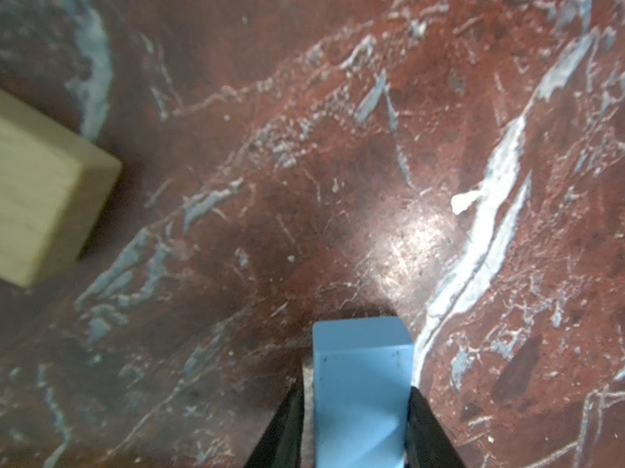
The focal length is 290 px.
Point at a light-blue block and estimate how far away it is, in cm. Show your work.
Pixel: (362, 349)
Edge pixels: (315, 405), (407, 405)
Apparent span = 407 - 315 = 92 px
Real span: about 2.7 cm
Depth = focal length * real span / apparent span = 290 * 2.7 / 92 = 8.5 cm
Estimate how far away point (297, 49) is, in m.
0.071
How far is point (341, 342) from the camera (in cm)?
8.0
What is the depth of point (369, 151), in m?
0.080
